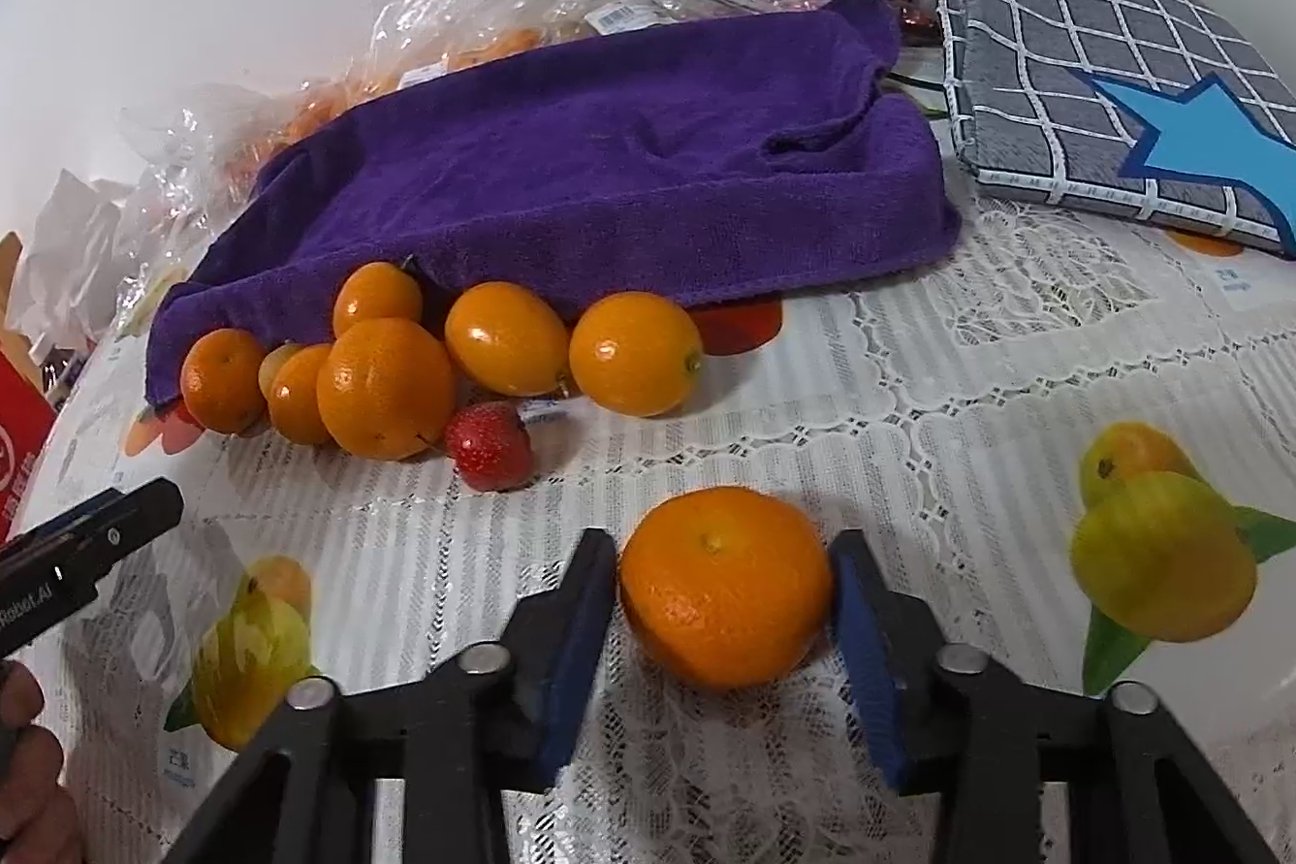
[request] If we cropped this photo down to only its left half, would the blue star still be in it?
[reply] No
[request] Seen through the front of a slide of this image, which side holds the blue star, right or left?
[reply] Right
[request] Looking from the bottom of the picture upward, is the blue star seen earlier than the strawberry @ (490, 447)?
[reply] No
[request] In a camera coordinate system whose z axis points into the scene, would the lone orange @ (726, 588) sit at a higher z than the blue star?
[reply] No
